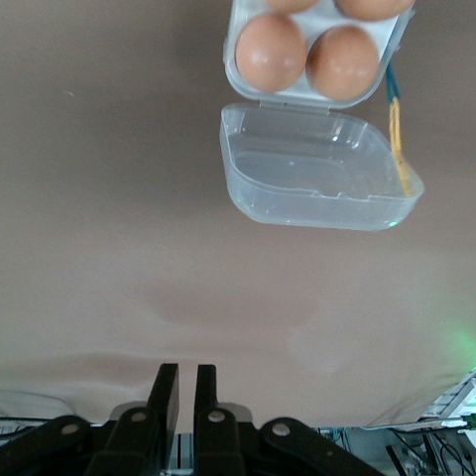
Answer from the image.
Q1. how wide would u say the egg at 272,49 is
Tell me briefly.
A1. Probably around 0.041 m.

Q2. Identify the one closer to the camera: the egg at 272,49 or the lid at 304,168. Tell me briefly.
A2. Looks like the egg.

